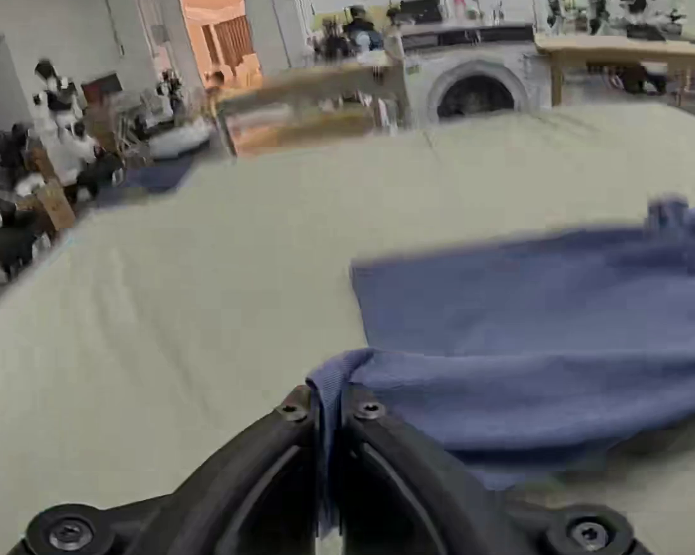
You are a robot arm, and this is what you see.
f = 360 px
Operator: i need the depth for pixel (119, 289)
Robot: About 52.2 cm
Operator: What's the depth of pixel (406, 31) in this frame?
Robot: About 117.0 cm
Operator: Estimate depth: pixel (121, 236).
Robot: About 69.0 cm
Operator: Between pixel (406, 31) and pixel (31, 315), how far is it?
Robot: About 148.5 cm
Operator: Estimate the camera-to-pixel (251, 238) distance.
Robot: About 59.4 cm
